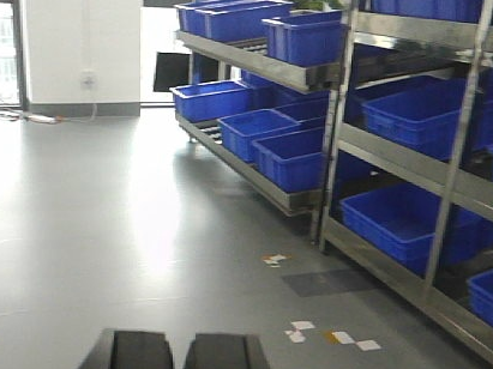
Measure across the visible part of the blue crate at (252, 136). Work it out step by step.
Physical size ≈ 41.1 cm
Edges: (222, 143), (298, 126)
Size in the image = √((298 - 222)² + (143 - 126)²) = 78 px
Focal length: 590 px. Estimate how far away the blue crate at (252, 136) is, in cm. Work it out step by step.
Distance from the camera = focal length × physical size / size in the image = 590 × 41.1 / 78 = 310.9 cm
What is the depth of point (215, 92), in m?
3.75
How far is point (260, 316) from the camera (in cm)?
202.4
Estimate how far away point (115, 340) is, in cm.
10.6
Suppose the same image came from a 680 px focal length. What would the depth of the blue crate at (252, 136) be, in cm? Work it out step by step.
Distance from the camera = focal length × physical size / size in the image = 680 × 41.1 / 78 = 358.3 cm
